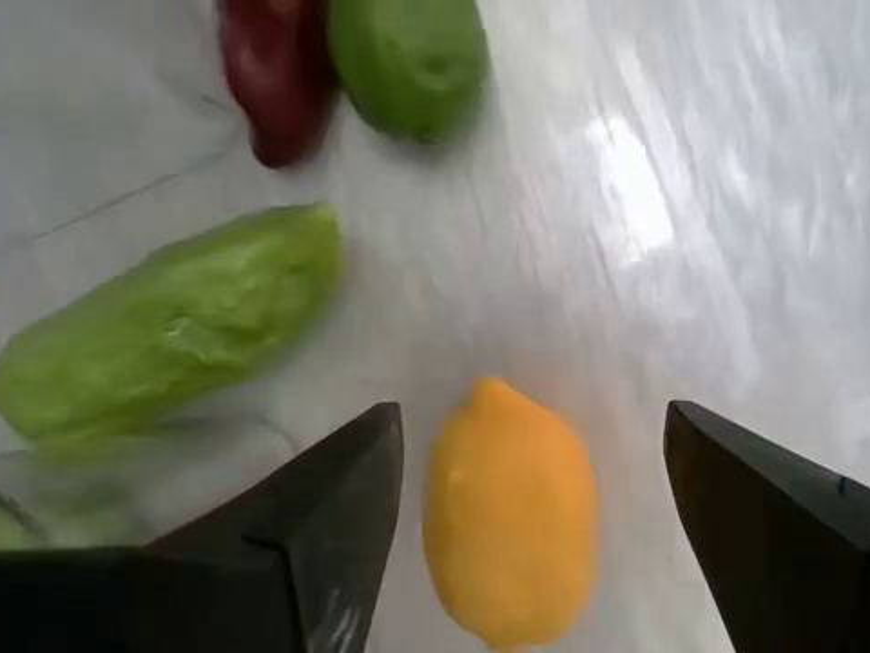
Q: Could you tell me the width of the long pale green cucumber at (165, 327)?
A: Around 4.3 cm
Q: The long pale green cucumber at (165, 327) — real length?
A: Around 11.4 cm
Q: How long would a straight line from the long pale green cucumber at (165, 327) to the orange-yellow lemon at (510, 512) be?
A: Around 11.0 cm
